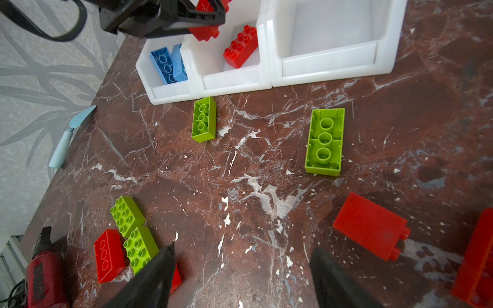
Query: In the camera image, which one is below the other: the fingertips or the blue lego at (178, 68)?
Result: the fingertips
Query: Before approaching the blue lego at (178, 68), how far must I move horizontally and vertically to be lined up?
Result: left by 10.1 cm; up by 7.7 cm
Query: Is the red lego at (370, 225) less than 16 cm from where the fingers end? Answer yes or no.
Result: yes
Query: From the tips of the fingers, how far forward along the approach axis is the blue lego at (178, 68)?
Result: 26.7 cm
